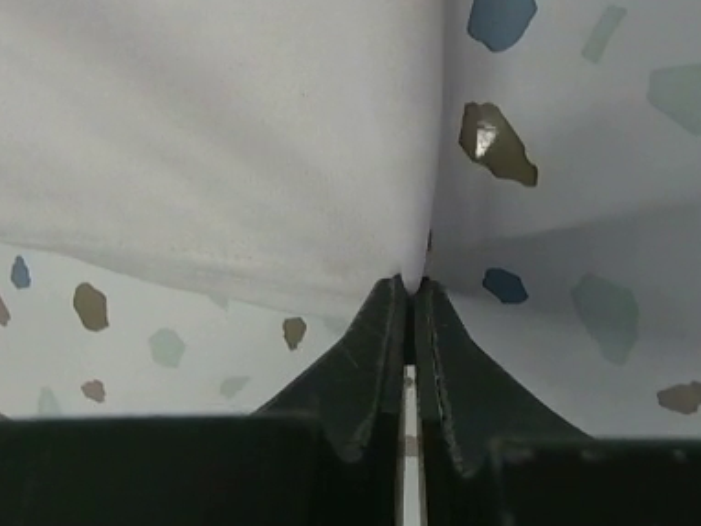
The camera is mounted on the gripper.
Prompt: Where along the depth axis is point (96, 191), counting from the camera? Tell me briefly.
Response: The camera is 177 mm from point (96, 191).

Prompt: In this picture, how far from the camera is point (344, 383)? Tell me briefly.
Response: The depth is 92 mm.

Prompt: Please report the distance between the lens and point (597, 160). Tell me briefly.
Response: Somewhere near 128 mm.

